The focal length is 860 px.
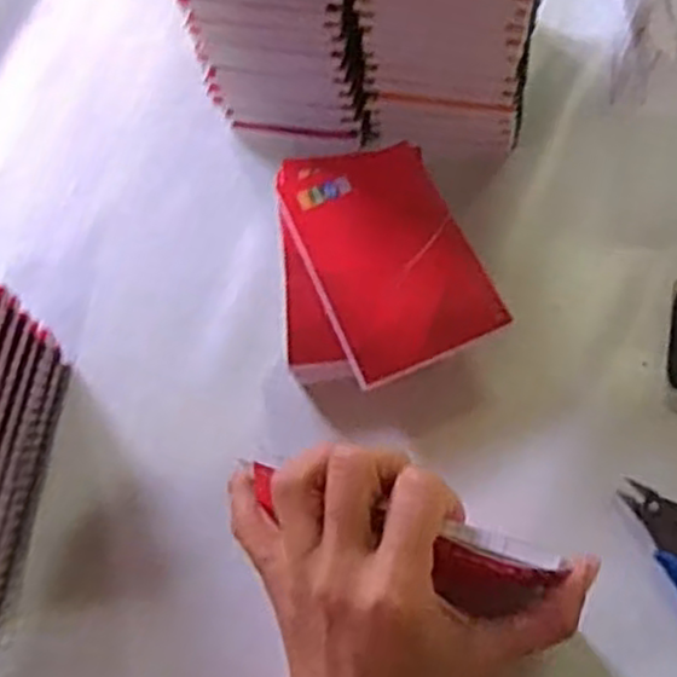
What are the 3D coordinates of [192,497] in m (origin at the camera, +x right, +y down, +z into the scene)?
(-0.066, 0.072, 0.438)

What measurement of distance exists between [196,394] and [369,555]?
0.17 metres

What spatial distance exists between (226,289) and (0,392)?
12.6 cm

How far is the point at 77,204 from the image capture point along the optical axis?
1.724 ft

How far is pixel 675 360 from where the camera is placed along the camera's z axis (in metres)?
0.44

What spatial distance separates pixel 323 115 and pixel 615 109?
7.28 inches

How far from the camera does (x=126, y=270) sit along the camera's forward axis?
1.647 ft

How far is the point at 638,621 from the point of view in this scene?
393 millimetres

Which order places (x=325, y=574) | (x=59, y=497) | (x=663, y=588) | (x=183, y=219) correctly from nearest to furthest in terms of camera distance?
(x=325, y=574), (x=663, y=588), (x=59, y=497), (x=183, y=219)

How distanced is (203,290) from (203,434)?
8.3cm

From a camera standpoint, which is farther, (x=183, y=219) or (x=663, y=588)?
(x=183, y=219)

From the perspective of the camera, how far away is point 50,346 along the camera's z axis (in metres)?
0.46

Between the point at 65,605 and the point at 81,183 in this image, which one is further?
the point at 81,183

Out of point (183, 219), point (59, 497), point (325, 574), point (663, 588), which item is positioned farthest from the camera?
point (183, 219)

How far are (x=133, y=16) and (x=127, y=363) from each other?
0.866 ft

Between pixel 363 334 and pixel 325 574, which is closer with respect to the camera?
pixel 325 574

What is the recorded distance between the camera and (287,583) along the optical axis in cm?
35.3

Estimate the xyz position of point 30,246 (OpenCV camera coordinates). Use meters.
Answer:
(-0.171, -0.056, 0.511)

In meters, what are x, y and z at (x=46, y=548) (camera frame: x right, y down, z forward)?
(-0.130, 0.092, 0.436)

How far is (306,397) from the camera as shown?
453mm

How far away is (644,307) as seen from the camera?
0.46m

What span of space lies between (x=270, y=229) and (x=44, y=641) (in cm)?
22.7

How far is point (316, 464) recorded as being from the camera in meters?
0.34
